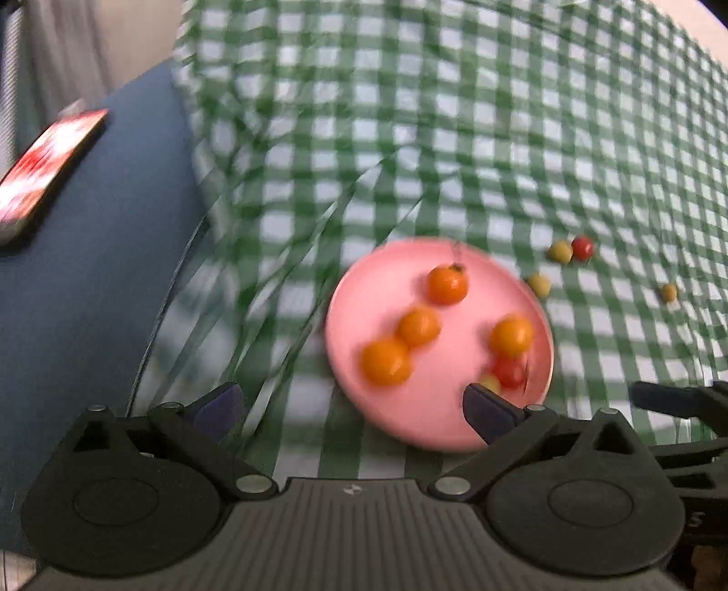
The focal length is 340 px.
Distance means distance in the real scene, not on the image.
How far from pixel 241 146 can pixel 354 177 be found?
14.6 centimetres

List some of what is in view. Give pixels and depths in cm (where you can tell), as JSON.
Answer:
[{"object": "pink plate", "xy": [365, 299], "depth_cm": 29.4}, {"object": "blue cushion", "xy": [92, 272], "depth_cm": 16.3}, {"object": "phone", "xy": [45, 162]}]

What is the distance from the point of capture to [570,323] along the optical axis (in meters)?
0.304

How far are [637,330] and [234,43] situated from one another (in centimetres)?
63.7

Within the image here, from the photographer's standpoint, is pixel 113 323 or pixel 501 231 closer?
pixel 113 323

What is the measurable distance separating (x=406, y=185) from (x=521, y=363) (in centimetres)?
25.9

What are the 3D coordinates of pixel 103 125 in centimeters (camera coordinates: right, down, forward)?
(-20.9, -14.8, 19.3)

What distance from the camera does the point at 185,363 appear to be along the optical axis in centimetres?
22.9

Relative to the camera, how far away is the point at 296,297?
0.301 metres

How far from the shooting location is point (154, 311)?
23.5cm

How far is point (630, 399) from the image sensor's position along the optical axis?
0.249 m

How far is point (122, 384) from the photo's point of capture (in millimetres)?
186

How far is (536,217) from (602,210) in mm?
156

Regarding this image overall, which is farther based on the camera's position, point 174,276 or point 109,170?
point 174,276

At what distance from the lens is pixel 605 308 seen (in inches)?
12.56

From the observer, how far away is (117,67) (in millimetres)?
542

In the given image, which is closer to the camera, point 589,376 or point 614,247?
point 589,376

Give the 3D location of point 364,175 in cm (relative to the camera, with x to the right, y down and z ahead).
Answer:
(1.2, -15.5, 38.9)
